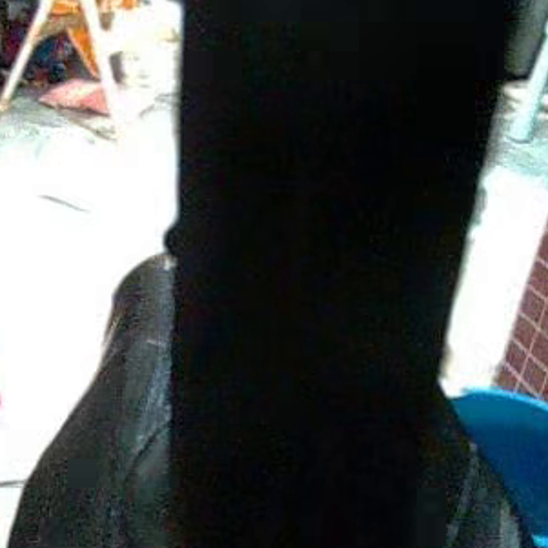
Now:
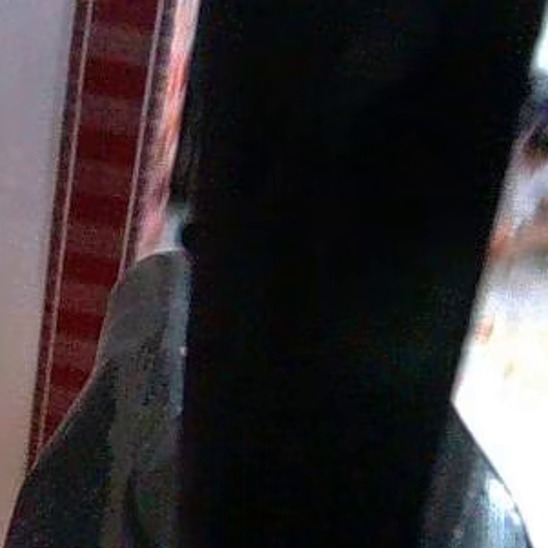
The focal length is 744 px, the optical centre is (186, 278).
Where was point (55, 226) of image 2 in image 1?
out of view
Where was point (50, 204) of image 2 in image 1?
out of view
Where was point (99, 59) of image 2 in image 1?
out of view
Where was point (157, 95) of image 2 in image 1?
out of view
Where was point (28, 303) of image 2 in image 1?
out of view
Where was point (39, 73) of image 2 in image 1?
out of view
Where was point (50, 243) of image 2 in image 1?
out of view
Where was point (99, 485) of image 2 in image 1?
on the gripper
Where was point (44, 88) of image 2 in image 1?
out of view
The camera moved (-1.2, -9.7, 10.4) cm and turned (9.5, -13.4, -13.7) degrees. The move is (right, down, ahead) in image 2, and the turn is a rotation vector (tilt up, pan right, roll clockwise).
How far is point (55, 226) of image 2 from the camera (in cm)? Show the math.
Same point in image 1: out of view, so can't triangulate
Estimated depth ≈ 58.9 cm
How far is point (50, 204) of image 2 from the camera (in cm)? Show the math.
Same point in image 1: out of view, so can't triangulate
Estimated depth ≈ 58.6 cm
